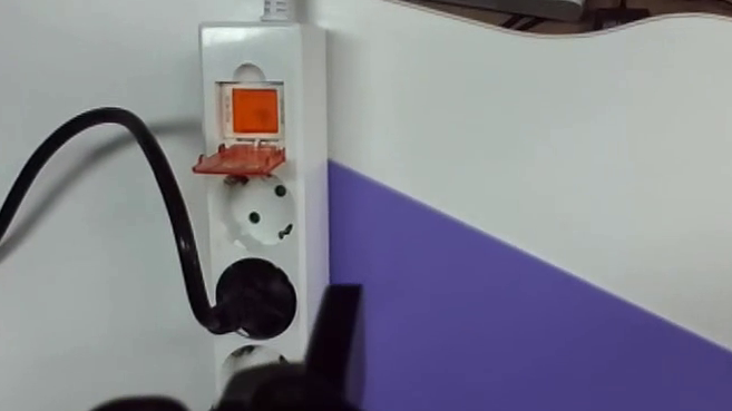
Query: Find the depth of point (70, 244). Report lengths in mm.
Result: Approx. 450 mm.
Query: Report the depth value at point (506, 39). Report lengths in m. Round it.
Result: Approx. 0.38 m.
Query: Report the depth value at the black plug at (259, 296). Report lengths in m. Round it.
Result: Approx. 0.38 m.
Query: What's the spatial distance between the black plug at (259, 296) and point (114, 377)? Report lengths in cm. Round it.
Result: Approx. 13 cm.
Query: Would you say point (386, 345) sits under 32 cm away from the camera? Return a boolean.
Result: False
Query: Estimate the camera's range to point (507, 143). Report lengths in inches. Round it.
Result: Approx. 15 in.
